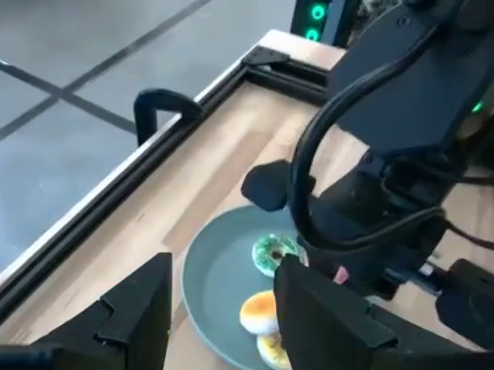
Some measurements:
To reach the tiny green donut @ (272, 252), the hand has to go right.
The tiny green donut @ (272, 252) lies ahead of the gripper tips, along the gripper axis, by 25.2 cm.
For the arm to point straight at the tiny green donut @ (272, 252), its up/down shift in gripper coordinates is 11.9 cm down.
